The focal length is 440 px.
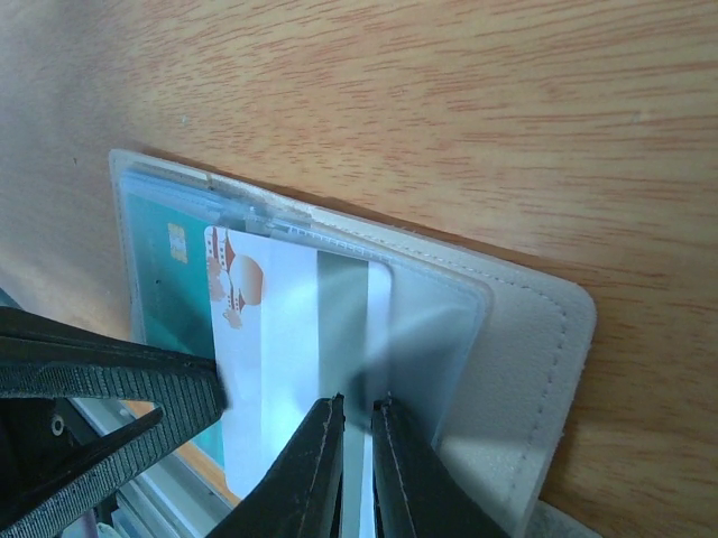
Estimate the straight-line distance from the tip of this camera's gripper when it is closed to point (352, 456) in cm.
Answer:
1.2

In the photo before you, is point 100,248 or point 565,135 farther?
point 100,248

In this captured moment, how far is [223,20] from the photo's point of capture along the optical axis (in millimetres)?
106

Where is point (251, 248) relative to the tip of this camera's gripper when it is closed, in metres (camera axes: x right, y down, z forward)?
(-0.025, -0.038, 0.010)

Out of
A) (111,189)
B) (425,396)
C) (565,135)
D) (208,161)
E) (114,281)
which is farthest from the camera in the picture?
(114,281)

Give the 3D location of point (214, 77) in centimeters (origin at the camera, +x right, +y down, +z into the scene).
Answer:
(-3.7, -4.9, 11.4)

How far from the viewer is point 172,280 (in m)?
0.140

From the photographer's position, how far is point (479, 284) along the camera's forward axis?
0.074m

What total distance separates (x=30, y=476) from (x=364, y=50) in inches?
5.54

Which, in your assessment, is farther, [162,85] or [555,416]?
[162,85]

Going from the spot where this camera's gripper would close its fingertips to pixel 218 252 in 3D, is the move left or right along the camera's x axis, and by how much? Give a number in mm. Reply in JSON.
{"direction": "left", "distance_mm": 36}

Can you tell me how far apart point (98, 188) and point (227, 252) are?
111 mm

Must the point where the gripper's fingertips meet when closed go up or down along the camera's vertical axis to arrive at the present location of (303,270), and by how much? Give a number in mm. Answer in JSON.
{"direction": "up", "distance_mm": 33}

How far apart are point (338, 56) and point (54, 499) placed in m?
0.124

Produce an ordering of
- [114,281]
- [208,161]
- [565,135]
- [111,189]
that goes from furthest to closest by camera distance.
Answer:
[114,281] → [111,189] → [208,161] → [565,135]

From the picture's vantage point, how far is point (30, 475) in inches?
4.79

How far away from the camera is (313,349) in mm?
100

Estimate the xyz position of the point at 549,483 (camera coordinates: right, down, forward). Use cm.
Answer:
(3.4, 3.8, 7.6)

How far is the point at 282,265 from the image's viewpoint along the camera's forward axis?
10.0 centimetres

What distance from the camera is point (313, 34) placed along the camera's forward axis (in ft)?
0.290

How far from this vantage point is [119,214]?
171mm

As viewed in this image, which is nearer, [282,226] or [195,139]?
[282,226]

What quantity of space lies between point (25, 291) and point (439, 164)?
0.374 meters

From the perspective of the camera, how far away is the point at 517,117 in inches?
2.59

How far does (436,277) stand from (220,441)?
10.0 centimetres

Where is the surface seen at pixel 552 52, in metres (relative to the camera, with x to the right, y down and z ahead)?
(0.027, -0.030, 0.061)

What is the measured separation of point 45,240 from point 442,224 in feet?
0.900
